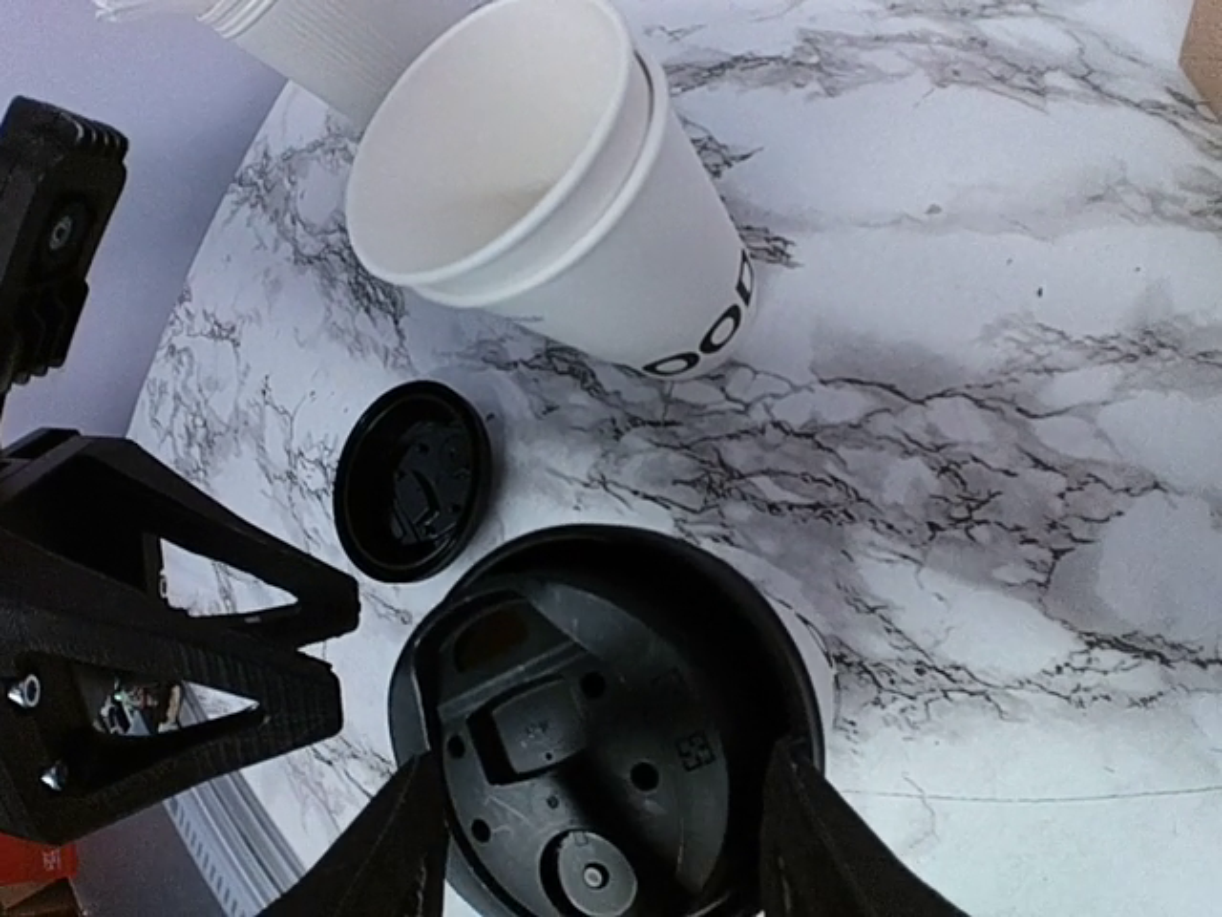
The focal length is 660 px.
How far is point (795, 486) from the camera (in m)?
0.213
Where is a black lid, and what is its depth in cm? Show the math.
Pixel: (413, 476)
Edge pixels: (367, 574), (457, 393)
Size in pixels = sqrt((457 - 367)^2 + (574 - 393)^2) = 202 px
Physical size: about 8.9 cm
Distance from the camera = focal length * physical size / size in pixels = 660 * 8.9 / 202 = 29.1 cm
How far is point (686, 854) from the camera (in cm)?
9.1
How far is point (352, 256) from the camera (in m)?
0.376
